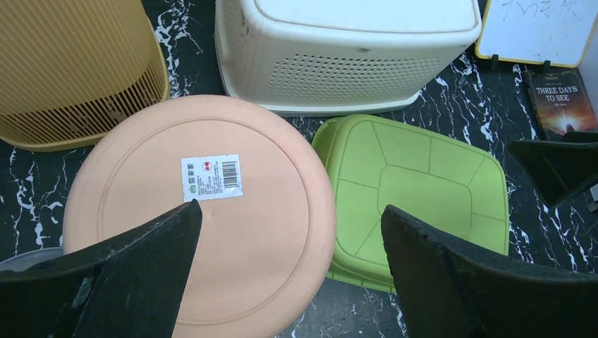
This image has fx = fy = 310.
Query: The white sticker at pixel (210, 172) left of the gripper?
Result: yes
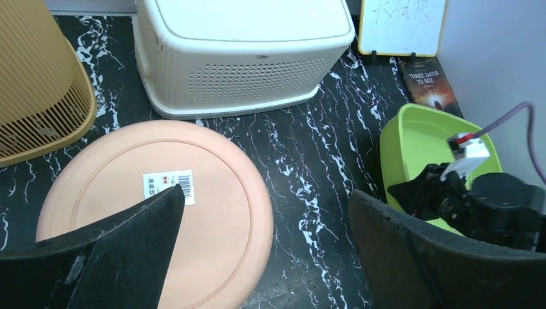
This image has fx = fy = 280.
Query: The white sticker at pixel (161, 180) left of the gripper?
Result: yes
